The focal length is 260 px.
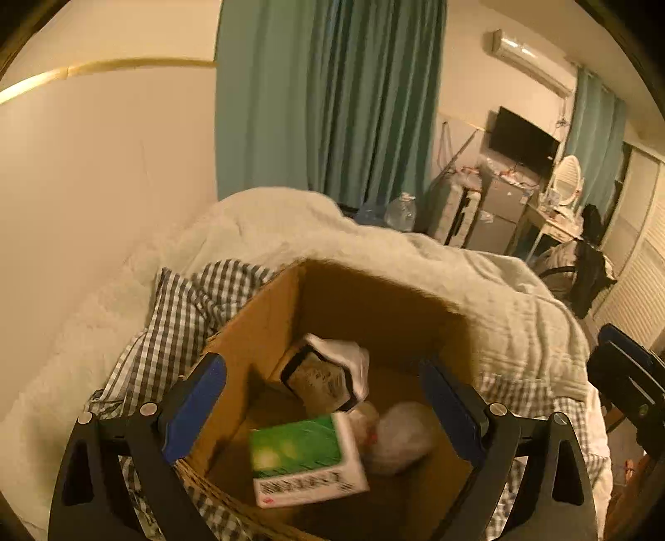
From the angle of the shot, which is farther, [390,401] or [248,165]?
[248,165]

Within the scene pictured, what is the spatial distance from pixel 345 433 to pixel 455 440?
13.1 centimetres

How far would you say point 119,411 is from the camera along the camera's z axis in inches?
9.14

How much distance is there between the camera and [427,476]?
186 mm

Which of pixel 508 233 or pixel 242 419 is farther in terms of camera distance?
pixel 508 233

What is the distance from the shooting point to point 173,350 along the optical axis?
0.334 meters

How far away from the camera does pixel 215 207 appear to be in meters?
0.656

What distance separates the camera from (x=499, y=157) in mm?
1614

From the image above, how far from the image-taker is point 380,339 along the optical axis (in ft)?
1.087

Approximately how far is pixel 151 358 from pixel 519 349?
0.648 meters

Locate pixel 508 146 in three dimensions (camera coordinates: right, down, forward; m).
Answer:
(1.595, -1.184, 1.519)

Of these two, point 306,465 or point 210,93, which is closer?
point 306,465

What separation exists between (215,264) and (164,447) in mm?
415

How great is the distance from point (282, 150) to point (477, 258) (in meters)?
1.136

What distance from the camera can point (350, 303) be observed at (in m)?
0.322

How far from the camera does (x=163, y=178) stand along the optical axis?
0.515 m

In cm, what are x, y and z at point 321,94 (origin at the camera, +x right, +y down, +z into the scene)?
(-0.8, -149.7, 161.7)

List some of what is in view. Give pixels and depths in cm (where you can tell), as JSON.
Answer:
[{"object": "open cardboard box", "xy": [258, 333], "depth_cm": 26.4}, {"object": "crumpled clear bag", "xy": [399, 437]}, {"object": "checked cloth", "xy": [187, 300], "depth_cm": 40.1}, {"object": "white blanket", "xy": [416, 266], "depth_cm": 44.6}]
